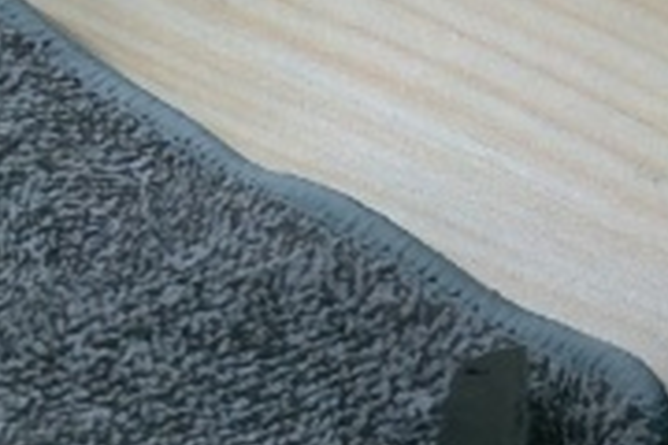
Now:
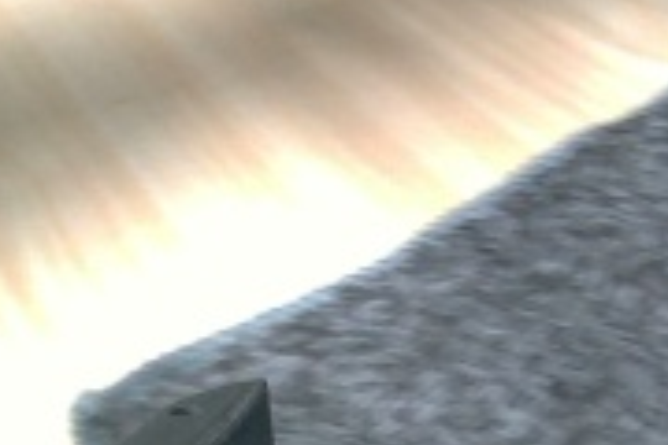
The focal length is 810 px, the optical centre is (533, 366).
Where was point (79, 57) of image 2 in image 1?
out of view
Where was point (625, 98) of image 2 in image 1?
out of view
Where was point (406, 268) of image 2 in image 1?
out of view
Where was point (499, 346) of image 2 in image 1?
out of view
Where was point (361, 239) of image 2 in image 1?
out of view
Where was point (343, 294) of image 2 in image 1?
out of view
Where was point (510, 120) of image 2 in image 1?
out of view
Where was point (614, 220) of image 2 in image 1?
out of view
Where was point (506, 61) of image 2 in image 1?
out of view
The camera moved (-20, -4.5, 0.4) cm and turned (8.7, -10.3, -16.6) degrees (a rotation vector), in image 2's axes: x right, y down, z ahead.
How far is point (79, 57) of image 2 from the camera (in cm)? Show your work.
In image 1: out of view, so can't triangulate
Estimated depth ≈ 23.7 cm
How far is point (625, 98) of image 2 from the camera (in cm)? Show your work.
In image 1: out of view, so can't triangulate
Estimated depth ≈ 21.1 cm
